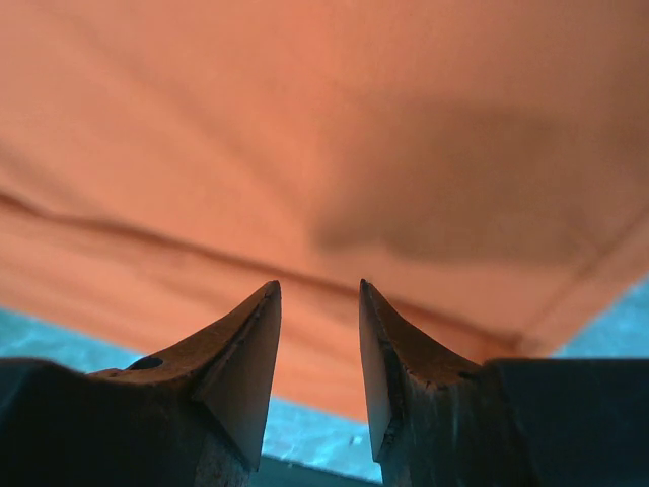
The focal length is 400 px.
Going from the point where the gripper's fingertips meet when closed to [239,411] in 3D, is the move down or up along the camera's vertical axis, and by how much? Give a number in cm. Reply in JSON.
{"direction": "down", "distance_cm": 2.0}

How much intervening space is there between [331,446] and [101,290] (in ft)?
0.650

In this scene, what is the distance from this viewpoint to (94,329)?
249mm

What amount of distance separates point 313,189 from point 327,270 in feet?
0.138

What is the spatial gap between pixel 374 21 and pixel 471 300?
0.378 feet

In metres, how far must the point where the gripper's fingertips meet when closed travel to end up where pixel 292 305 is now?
0.049

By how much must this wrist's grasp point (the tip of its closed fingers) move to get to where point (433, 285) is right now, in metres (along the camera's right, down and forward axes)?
(0.048, 0.000, 0.018)

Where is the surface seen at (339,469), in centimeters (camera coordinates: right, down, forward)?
(0.5, 18.9, 32.9)

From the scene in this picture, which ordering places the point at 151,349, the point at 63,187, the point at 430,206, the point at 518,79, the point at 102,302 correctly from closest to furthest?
1. the point at 518,79
2. the point at 430,206
3. the point at 63,187
4. the point at 102,302
5. the point at 151,349

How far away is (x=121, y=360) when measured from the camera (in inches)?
10.70

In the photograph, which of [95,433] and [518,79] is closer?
[95,433]

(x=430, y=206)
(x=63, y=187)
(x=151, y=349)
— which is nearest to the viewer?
(x=430, y=206)

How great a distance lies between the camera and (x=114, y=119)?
142 mm

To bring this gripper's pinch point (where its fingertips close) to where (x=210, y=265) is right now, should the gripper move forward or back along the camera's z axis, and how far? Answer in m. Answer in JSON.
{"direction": "forward", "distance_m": 0.036}

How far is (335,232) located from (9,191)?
0.489 ft

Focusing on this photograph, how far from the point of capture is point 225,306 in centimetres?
20.6

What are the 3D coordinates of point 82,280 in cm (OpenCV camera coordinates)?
(-13.6, 2.1, 21.5)

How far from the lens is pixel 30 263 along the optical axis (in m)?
0.214

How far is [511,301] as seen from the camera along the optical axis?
6.49 inches

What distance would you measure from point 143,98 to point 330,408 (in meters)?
0.210

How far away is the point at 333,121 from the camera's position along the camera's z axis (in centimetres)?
12.7

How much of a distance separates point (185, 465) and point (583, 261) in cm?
14.4

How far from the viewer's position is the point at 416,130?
124 millimetres

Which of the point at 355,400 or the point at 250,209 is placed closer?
the point at 250,209

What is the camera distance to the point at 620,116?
11.0 cm

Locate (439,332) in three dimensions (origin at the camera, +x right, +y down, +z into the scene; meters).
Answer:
(0.050, 0.042, 0.186)

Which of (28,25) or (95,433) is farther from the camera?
(28,25)
